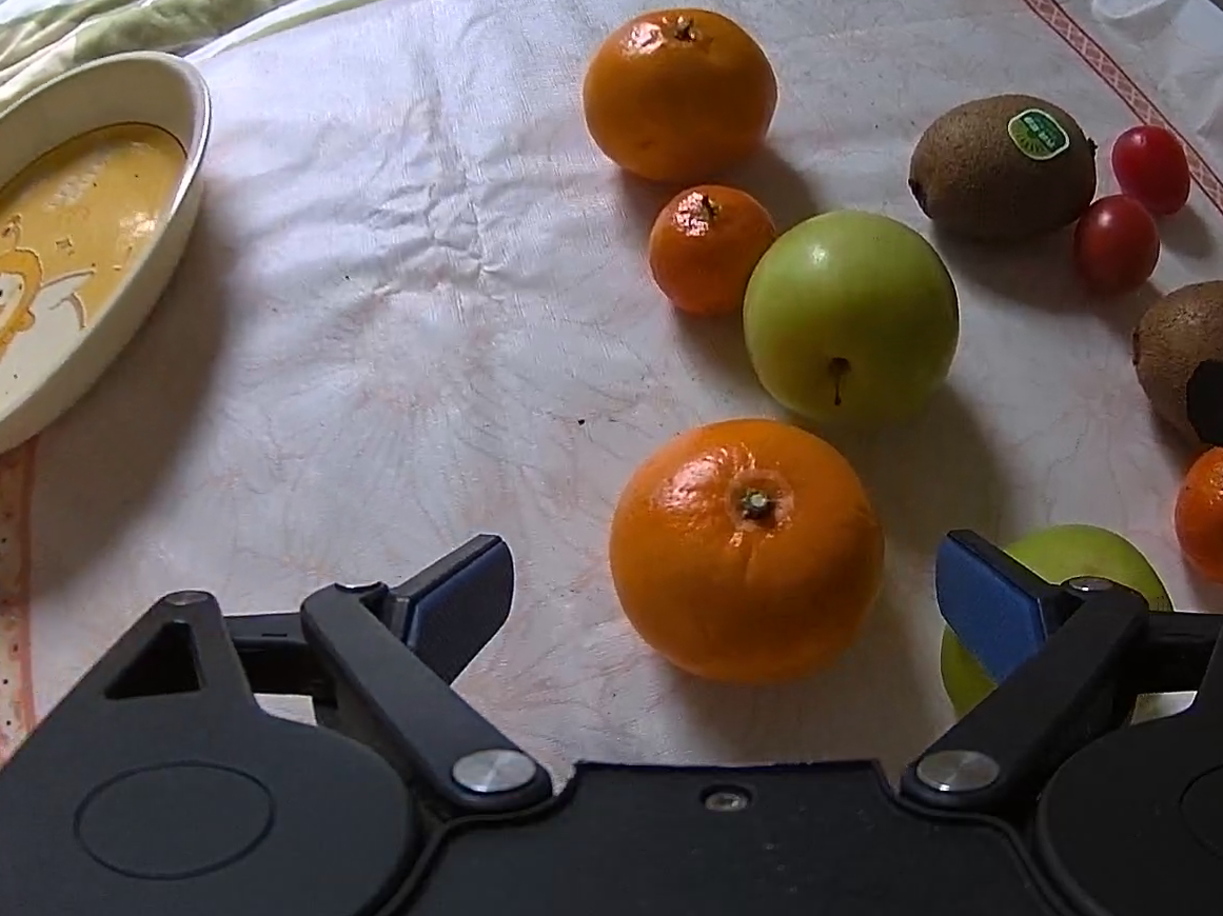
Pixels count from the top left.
Prompt: Measure how far the kiwi at pixel [1004, 166] and the big round orange at pixel [747, 541] are from each other. Answer in mm.
Response: 146 millimeters

Prompt: Quick check: width of the big round orange at pixel [747, 541]? Answer in mm.
Response: 56 millimeters

Prompt: How far does the big round orange at pixel [747, 541] lie from the point of view of this shot? Answer in mm.
Response: 146 millimeters

Prompt: Checking: how far is the kiwi at pixel [1004, 166] from my camera right now? Answer in mm.
Response: 224 millimeters

